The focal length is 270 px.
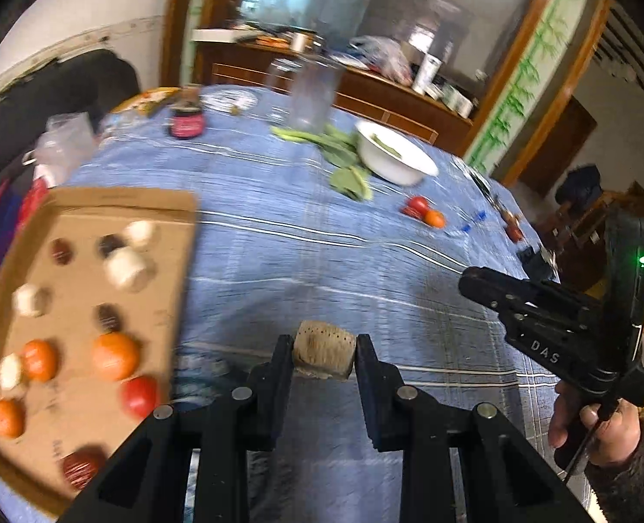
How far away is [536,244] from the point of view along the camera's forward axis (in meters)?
0.458

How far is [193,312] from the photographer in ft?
0.652

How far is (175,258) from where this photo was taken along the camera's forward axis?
8.76 inches

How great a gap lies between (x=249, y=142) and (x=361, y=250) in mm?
256

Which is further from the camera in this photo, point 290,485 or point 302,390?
point 302,390

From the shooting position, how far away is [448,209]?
1.372 feet

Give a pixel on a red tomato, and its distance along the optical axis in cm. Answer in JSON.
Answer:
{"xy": [140, 395], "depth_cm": 12.4}

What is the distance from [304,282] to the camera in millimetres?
248

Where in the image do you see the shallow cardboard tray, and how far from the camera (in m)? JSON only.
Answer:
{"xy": [109, 197], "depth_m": 0.206}

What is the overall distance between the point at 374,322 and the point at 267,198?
0.612 ft

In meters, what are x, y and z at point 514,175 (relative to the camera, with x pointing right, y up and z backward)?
(0.799, 0.370, -0.852)

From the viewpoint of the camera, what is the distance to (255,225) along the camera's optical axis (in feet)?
0.911

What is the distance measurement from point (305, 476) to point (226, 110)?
0.568m

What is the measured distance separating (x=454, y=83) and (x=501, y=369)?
110.5 centimetres

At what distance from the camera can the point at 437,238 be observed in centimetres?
34.7

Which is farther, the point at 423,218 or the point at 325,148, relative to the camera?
the point at 325,148

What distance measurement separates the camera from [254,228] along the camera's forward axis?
27.4cm

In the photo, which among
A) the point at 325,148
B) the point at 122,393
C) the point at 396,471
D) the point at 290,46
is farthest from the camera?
the point at 290,46

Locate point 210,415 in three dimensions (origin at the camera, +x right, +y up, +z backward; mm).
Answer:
(-32, -43, -61)
